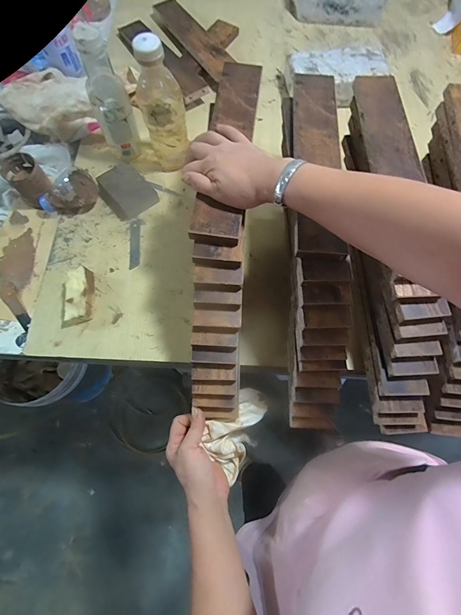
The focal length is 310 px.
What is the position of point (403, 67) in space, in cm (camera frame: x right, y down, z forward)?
(41.7, -58.1, 73.9)

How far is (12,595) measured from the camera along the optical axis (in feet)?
3.42

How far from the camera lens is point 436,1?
828 millimetres

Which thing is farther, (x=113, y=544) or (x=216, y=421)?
(x=113, y=544)

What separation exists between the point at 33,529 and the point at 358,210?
151.5 cm

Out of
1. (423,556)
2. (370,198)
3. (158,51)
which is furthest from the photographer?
(158,51)

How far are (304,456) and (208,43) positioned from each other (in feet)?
4.34

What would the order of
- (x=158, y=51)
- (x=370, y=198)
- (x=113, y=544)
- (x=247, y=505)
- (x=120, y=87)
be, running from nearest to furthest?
(x=370, y=198) → (x=158, y=51) → (x=120, y=87) → (x=247, y=505) → (x=113, y=544)

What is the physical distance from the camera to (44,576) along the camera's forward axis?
1071 mm

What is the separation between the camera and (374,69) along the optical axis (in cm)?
64.1

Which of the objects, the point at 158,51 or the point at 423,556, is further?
the point at 158,51

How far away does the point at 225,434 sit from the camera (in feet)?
1.44

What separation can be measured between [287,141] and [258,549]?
1.831 feet

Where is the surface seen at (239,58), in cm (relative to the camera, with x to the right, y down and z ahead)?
(2.0, -58.2, 71.4)

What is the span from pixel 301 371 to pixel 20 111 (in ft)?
2.31

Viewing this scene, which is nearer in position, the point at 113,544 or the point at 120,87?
the point at 120,87

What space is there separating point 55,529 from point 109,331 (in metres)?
1.11

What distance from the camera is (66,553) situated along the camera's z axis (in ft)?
3.65

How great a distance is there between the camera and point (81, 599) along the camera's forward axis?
3.439ft

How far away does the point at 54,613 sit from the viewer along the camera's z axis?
103.2cm

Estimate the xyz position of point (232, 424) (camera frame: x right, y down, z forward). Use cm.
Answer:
(0.2, 16.9, 44.0)

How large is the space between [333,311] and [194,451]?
252 millimetres

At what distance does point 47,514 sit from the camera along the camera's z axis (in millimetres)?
1155
